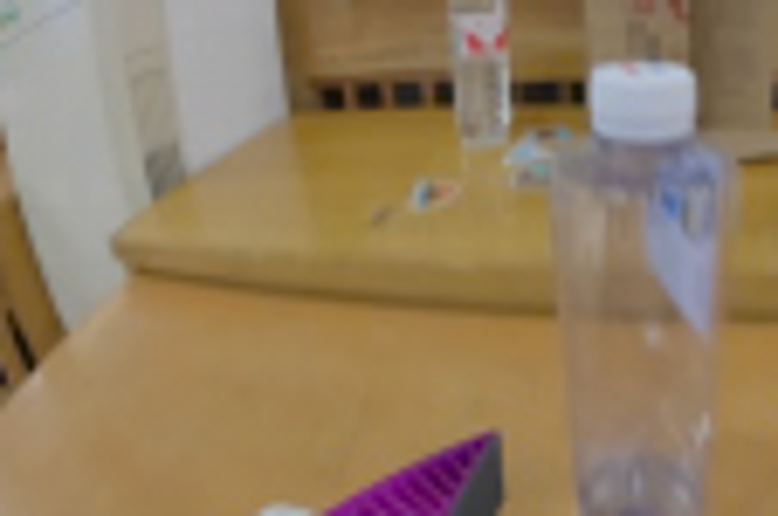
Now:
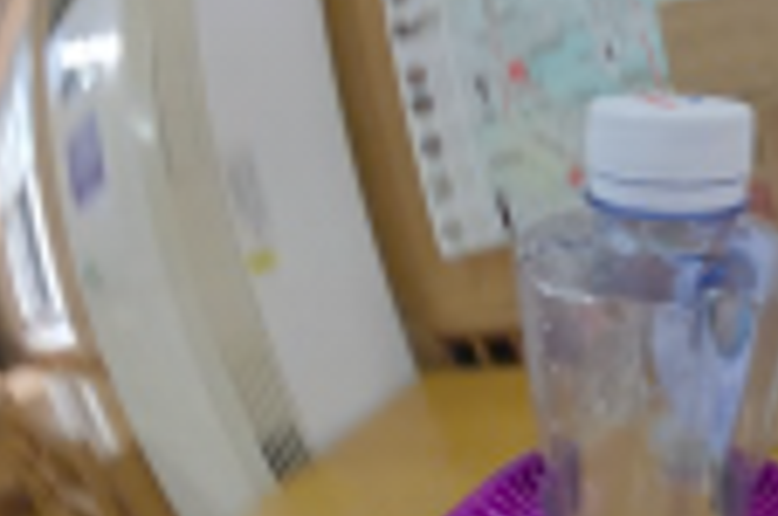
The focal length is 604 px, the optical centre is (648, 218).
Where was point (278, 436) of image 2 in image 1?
[161, 151]
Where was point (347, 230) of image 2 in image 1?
out of view
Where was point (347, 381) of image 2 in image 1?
[227, 109]
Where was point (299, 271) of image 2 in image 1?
out of view
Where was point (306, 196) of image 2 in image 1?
out of view
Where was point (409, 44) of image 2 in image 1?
out of view
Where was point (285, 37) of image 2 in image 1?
out of view
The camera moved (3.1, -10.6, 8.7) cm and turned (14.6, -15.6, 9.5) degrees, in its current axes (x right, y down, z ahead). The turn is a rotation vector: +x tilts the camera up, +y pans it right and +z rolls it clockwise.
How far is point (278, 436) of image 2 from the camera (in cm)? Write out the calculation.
Same point in image 1: (161, 151)
Lens distortion: too large to triangulate
Depth: about 62.4 cm
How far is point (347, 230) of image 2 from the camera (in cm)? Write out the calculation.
Same point in image 1: out of view, so can't triangulate
Depth: about 82.8 cm
